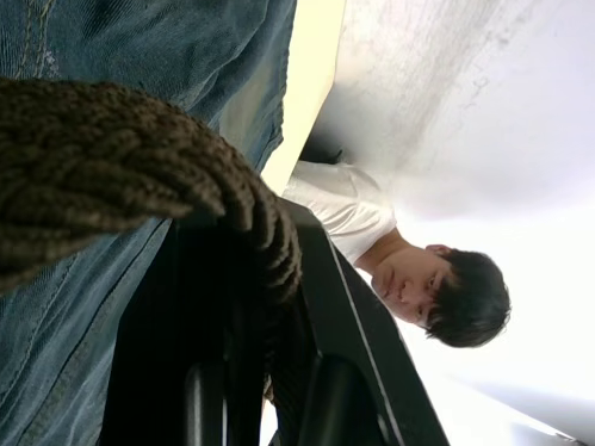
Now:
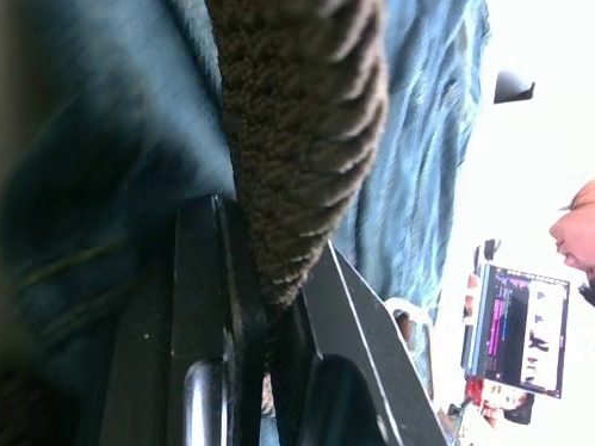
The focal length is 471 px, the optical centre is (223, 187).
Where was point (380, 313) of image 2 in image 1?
on the gripper
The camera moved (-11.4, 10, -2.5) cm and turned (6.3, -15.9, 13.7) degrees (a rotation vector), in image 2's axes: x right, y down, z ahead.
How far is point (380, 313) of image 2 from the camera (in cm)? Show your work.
Same point in image 1: it moves with the camera, so can't triangulate
Depth ≈ 6.4 cm
